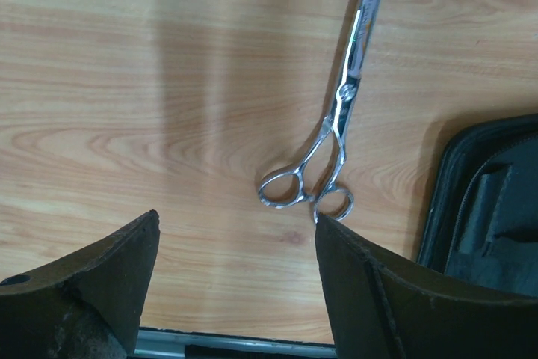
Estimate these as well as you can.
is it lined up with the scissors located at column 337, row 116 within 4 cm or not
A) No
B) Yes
A)
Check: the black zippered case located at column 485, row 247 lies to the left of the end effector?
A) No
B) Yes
A)
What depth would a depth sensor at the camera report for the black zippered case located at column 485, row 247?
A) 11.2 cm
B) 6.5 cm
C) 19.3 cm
C)
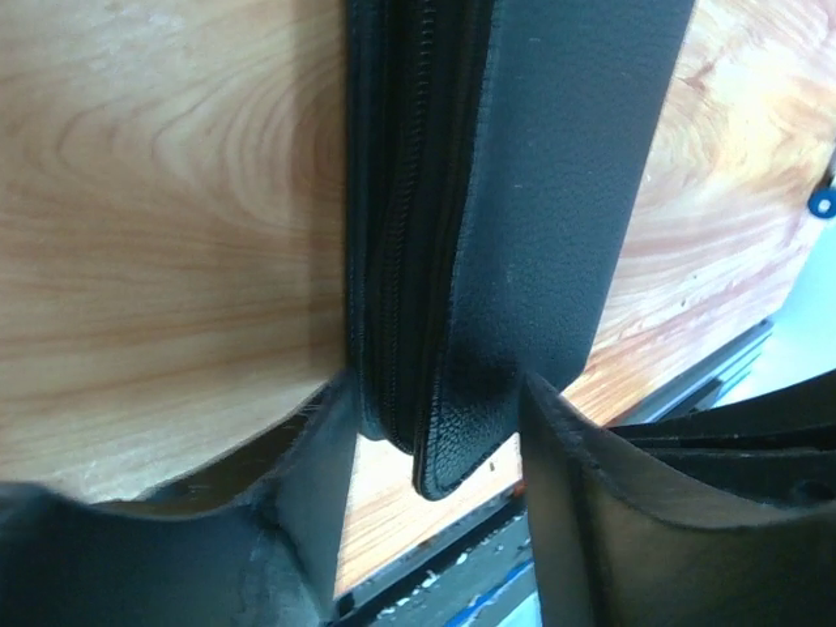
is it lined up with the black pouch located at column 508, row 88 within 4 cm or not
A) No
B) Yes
A)
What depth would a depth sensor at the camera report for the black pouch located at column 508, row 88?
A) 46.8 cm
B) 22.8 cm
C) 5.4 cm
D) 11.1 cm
D)
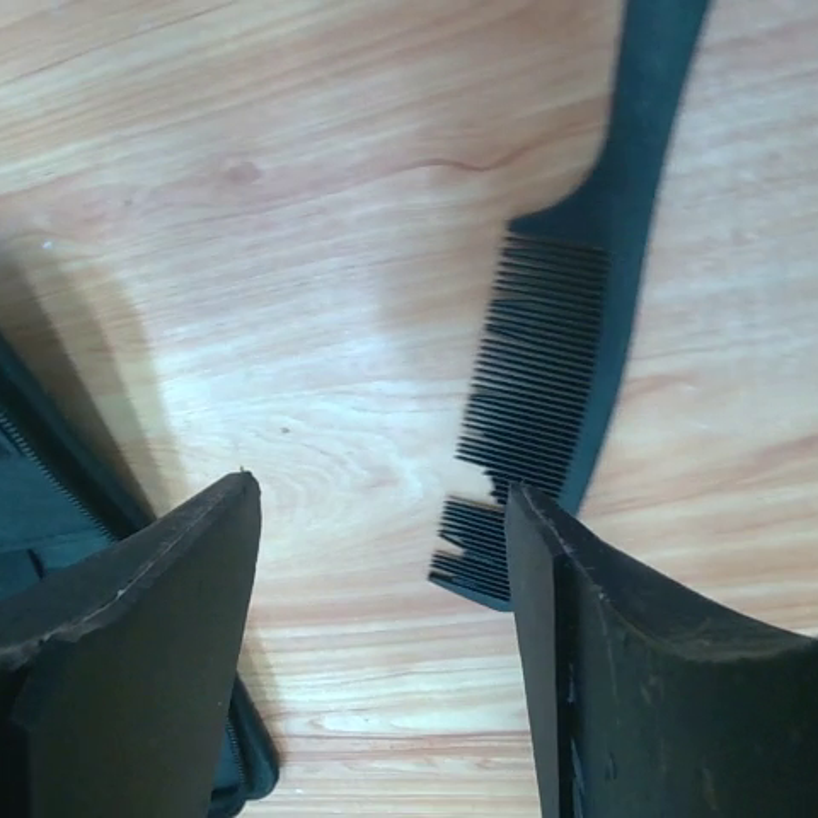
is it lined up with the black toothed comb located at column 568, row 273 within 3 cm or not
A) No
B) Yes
A)
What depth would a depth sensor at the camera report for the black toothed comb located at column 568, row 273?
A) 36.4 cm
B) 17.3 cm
B)
